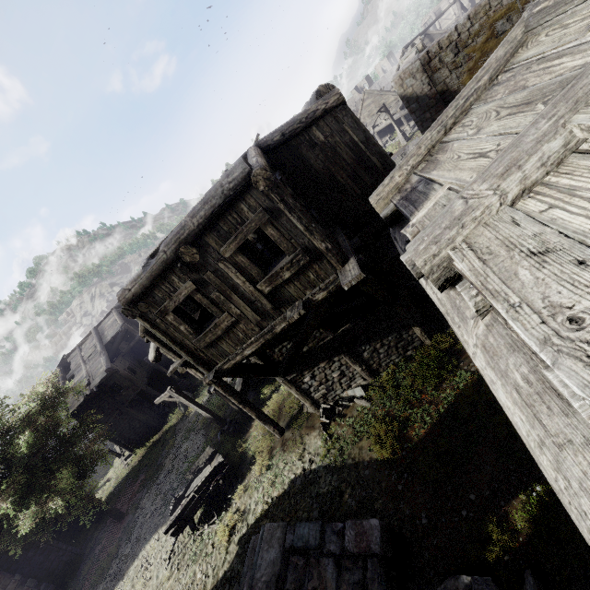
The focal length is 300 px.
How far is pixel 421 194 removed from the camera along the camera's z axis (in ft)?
10.0

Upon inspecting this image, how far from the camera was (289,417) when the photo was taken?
42.9ft

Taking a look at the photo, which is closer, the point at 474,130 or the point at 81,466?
the point at 474,130

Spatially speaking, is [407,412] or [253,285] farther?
[407,412]

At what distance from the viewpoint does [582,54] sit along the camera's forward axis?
2.10m

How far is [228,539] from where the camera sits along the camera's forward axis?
10492mm

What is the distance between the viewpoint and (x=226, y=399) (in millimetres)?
14945

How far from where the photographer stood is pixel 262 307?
7.05 m

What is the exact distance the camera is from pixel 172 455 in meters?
20.0

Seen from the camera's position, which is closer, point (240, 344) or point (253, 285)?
point (253, 285)

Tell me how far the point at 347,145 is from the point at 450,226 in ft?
21.5

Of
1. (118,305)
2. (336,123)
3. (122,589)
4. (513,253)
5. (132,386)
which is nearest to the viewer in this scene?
(513,253)

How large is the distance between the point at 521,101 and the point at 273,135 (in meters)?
6.24

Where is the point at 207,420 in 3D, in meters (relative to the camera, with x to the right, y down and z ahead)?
(-5.79, 8.36, 19.61)

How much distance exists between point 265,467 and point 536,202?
12.7 metres

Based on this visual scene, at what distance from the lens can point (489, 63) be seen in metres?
3.25

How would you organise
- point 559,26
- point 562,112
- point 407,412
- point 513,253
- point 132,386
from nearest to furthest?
point 513,253, point 562,112, point 559,26, point 407,412, point 132,386

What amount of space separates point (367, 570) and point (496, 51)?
8250mm

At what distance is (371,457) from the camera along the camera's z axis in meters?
8.44

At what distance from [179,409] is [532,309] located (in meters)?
26.0

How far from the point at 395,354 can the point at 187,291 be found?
7.30 m

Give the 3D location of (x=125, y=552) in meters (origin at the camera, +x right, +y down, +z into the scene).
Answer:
(-8.97, 13.66, 15.64)

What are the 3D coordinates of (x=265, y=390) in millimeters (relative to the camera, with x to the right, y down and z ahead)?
(-1597, 5246, 16219)
